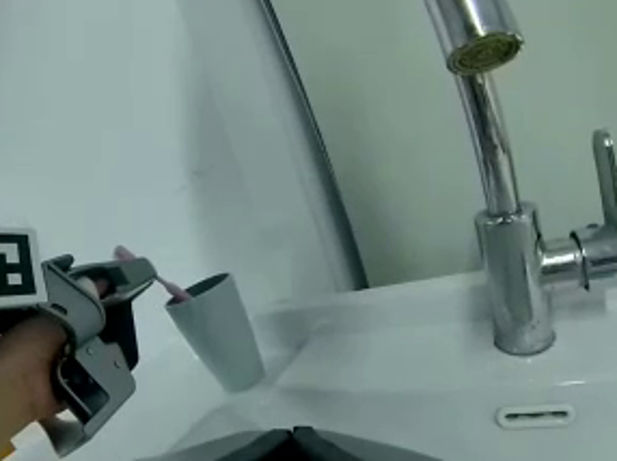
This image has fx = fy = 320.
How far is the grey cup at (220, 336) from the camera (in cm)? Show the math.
Real size ≈ 6.3 cm
Opposite edges: (195, 349), (249, 322)
Size in the image = √((249 − 195)² + (349 − 322)²) = 60 px
Distance from the camera = focal length × real size / size in the image = 320 × 6.3 / 60 = 33.6 cm
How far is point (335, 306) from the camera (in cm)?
35.2
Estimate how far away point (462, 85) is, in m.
0.17
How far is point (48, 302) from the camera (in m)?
0.18
